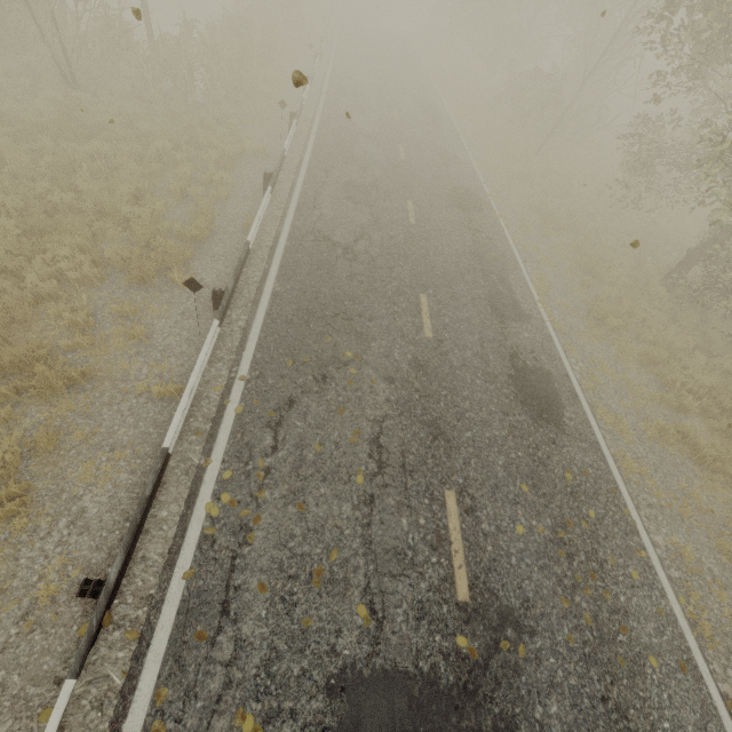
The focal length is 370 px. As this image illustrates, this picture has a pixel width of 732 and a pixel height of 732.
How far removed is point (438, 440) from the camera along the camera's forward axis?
6426 millimetres

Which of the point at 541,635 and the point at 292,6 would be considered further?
the point at 292,6

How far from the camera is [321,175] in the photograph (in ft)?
40.0

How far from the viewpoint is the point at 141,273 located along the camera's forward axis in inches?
287

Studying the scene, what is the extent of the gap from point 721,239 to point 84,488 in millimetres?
17358

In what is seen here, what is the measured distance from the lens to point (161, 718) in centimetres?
365

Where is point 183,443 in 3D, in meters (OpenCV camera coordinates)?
(-2.79, 1.18, 5.61)

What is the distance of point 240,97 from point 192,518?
16.3m

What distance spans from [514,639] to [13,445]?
723 cm

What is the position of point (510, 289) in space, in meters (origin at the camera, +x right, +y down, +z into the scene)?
(4.11, -2.16, 10.39)

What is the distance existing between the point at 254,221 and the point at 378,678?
8754mm

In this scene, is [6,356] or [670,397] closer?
[6,356]

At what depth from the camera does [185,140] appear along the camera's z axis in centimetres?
1151

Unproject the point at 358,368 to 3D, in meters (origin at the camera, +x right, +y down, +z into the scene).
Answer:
(-0.14, 0.06, 7.08)

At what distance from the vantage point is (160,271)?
7859 mm

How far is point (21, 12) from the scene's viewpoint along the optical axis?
12727 millimetres

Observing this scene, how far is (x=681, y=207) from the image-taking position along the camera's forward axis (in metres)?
20.3

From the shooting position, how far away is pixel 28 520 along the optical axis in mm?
4477

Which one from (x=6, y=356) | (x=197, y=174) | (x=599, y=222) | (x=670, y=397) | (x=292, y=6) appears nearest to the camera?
(x=6, y=356)

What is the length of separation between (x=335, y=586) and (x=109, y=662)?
251 cm

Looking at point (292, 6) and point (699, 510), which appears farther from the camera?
point (292, 6)

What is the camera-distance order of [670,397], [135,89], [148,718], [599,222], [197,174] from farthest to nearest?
[599,222] > [135,89] > [197,174] > [670,397] > [148,718]
